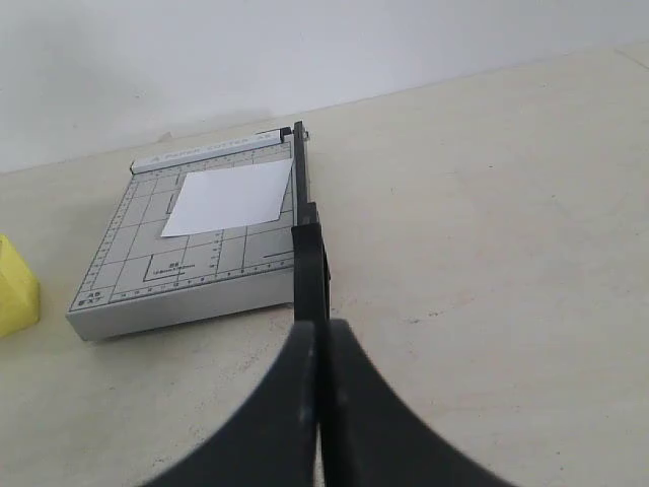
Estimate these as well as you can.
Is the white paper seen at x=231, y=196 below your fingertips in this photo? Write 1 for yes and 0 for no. 0
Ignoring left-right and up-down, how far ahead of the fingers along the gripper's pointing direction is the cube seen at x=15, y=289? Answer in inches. 10.3
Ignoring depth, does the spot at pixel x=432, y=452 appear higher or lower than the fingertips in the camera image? lower
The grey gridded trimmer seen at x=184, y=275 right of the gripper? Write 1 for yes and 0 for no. 0
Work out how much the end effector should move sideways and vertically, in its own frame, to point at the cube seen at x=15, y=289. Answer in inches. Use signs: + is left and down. (9.6, 4.8)
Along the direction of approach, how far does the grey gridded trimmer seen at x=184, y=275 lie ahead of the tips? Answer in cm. 23.5
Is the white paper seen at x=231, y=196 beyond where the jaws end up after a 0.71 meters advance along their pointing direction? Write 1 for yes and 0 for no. 0
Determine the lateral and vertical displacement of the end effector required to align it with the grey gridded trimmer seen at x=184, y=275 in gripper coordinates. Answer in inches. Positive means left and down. (3.9, 3.8)
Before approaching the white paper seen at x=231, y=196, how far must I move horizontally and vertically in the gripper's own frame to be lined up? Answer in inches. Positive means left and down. (3.1, 2.5)
